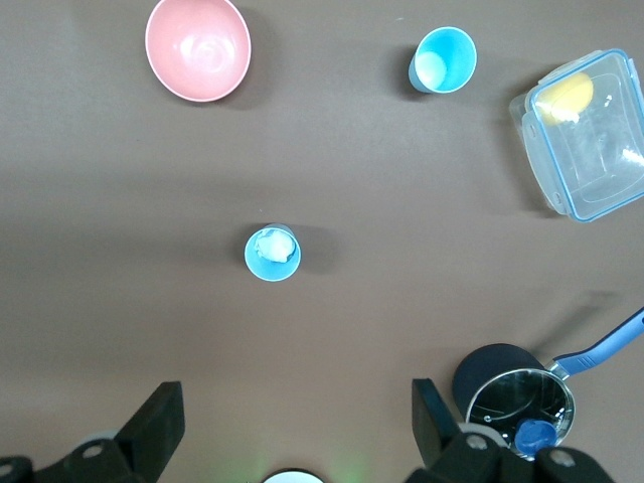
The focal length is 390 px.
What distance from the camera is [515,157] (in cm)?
58.6

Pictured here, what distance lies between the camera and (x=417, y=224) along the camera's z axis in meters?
0.61

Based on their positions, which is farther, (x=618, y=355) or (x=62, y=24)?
(x=618, y=355)

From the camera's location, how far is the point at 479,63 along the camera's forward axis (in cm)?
55.4

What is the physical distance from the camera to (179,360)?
25.94 inches

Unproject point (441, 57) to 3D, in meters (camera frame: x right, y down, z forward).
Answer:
(0.165, -0.262, 0.547)

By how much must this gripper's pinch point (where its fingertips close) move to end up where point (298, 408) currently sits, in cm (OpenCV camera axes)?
(-3.5, 23.2, 52.1)

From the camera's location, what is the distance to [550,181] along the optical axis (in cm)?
53.2

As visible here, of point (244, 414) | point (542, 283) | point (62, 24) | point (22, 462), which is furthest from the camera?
point (244, 414)

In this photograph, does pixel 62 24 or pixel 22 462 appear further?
pixel 62 24

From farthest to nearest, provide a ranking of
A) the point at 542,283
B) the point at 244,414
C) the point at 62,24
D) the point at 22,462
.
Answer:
the point at 244,414 → the point at 542,283 → the point at 62,24 → the point at 22,462

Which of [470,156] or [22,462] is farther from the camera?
[470,156]

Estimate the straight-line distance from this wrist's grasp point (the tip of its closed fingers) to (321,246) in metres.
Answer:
0.46

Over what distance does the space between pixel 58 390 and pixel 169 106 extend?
0.52 m

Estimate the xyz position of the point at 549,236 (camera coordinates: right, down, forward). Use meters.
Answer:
(0.360, -0.010, 0.616)

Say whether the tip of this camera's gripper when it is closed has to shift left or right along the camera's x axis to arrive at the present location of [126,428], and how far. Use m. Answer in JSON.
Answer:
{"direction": "left", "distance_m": 0.049}

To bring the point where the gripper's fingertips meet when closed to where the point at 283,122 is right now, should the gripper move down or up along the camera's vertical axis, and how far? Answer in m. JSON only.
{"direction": "up", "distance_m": 0.236}

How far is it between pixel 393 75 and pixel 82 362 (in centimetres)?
68.5

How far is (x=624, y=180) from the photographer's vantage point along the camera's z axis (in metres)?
0.54

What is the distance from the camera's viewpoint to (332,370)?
2.193 feet

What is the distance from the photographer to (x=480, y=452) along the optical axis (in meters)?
0.10

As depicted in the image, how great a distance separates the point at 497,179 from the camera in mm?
594

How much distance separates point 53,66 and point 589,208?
0.78 meters

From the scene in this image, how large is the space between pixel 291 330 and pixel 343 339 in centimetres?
8.9

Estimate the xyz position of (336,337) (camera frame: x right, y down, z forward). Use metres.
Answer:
(0.021, 0.158, 0.653)

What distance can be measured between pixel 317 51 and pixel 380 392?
1.837 feet

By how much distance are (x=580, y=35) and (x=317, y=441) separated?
30.28 inches
